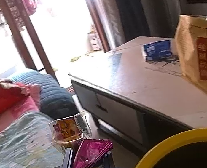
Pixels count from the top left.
**What is the depth value of the low counter at (148, 90), in inches? Round it. Format: JSON**
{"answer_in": 27}

**Less than 30 inches from the camera: is that where the tan paper bag at (199, 57) is? Format: JSON**
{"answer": true}

**Please report the distance between the lens and the point at (117, 96). I need it in inches. Round it. Format: JSON**
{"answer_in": 29}

**Tell me how far into the scene the point at (121, 48) sits, measured from the camera. I need it in inches. Round it. Format: JSON**
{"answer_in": 51}

**is the camera less than 20 inches away from the blue pack at (157, 48)
Format: JSON**
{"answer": false}

